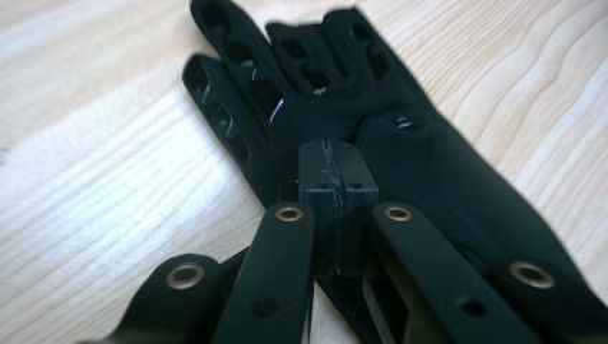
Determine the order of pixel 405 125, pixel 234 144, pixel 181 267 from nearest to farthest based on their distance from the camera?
pixel 181 267
pixel 234 144
pixel 405 125

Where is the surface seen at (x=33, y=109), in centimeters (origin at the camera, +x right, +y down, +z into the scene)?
(-11.2, -2.6, 12.8)

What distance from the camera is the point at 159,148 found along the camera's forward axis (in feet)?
0.43

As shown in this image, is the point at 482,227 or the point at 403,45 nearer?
the point at 482,227

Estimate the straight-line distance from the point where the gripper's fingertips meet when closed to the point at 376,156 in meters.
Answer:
0.03

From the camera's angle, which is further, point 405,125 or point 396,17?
point 396,17

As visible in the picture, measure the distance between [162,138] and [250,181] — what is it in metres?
0.04

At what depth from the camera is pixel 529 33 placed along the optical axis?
187 millimetres

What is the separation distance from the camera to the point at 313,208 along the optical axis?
0.274ft

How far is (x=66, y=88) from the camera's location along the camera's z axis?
0.13 m

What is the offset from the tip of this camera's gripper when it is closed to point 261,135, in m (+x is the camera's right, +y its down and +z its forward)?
(-0.027, -0.017, 0.012)

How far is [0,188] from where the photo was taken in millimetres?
116

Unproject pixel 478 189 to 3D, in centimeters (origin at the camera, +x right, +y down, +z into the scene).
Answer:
(7.5, 0.8, 13.3)

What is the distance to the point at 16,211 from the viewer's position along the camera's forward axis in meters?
0.11

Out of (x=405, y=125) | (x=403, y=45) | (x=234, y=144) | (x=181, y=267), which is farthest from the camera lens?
(x=403, y=45)

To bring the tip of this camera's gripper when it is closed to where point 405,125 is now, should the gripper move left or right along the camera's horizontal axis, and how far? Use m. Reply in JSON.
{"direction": "right", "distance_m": 0.036}

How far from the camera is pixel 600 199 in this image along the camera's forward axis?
154mm

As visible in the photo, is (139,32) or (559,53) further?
(559,53)

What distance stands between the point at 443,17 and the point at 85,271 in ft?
0.71

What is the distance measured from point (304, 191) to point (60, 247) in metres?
0.10

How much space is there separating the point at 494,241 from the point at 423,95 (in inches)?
3.00

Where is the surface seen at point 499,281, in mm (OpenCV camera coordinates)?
(36, 20, 57)

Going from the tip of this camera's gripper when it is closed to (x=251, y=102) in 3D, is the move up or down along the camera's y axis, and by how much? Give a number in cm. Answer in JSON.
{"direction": "up", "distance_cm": 3.0}

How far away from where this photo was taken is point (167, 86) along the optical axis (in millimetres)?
140

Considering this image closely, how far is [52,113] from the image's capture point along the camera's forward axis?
0.421ft

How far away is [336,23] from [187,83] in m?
0.08

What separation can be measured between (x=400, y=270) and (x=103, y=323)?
4.16 inches
